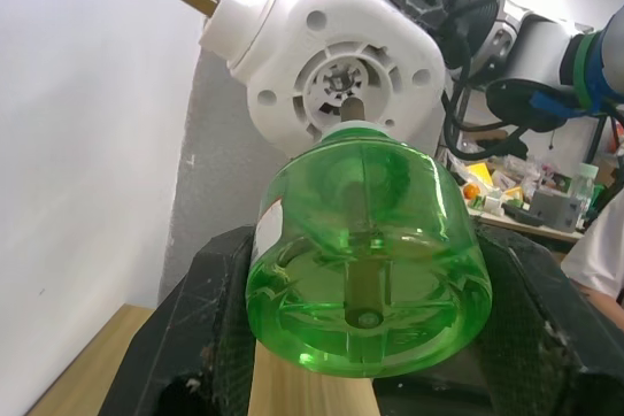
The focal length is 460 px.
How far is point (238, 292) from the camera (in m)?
0.074
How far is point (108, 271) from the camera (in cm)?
45.6
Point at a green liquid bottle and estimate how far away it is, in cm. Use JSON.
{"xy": [369, 283], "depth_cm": 7.2}
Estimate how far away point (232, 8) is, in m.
0.115
